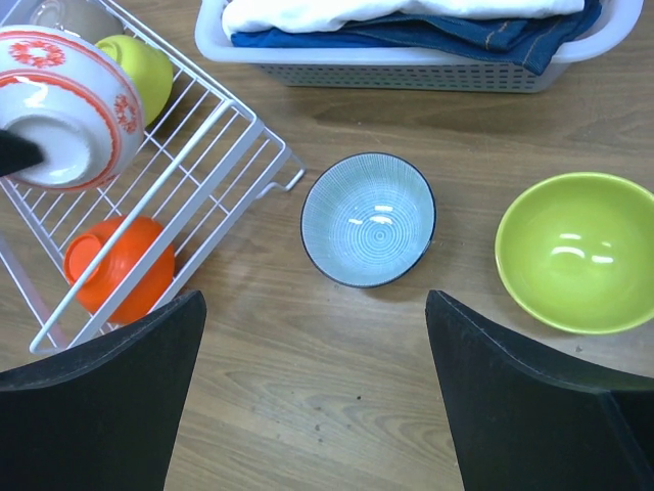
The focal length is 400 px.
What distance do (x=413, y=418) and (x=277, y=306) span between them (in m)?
0.161

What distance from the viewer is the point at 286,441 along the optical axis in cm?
36.6

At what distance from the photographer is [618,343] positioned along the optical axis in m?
0.297

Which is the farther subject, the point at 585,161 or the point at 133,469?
the point at 585,161

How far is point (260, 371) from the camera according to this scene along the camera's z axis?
389mm

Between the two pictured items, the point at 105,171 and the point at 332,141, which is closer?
the point at 105,171

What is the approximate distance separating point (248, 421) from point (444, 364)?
0.309m

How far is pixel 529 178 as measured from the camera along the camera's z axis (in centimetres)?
34.4

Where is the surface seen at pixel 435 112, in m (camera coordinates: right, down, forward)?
(0.102, -0.131, 0.386)

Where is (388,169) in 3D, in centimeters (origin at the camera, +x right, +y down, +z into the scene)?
(5.0, -6.6, 33.7)

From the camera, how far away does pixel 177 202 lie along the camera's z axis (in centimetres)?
46.9

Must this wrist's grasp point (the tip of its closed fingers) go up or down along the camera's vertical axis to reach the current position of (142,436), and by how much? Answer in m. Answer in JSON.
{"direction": "down", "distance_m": 0.028}

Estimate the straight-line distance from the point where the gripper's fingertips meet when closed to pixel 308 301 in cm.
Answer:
24.2

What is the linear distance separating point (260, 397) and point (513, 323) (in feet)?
0.782

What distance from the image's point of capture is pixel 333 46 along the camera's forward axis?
1.034ft

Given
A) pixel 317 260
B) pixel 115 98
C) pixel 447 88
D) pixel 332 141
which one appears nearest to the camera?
pixel 115 98

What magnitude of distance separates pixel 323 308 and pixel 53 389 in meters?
0.317

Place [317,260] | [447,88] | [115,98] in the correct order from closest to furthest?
1. [115,98]
2. [317,260]
3. [447,88]

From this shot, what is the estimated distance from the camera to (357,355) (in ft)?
1.184

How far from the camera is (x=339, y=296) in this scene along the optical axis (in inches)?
14.90

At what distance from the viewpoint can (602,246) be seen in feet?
0.957

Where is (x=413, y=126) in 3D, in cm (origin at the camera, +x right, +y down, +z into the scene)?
(8.1, -11.8, 39.0)

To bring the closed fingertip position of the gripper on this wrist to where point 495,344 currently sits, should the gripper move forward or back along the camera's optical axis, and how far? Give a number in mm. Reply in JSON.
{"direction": "back", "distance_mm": 58}

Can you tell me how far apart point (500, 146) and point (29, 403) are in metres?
0.375

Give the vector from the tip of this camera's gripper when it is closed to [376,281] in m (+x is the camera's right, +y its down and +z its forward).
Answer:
(0.043, 0.007, 0.164)

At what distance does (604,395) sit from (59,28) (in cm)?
59.9

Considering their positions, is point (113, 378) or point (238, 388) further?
point (238, 388)
